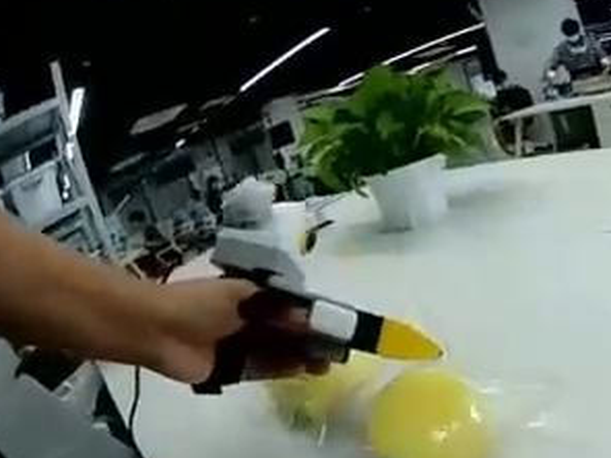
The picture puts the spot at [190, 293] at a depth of 307 millimeters.
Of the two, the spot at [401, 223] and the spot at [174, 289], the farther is the spot at [401, 223].
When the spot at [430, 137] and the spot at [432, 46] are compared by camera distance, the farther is the spot at [432, 46].
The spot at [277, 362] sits 331 millimeters from the camera.
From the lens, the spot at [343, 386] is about 385 millimeters away.
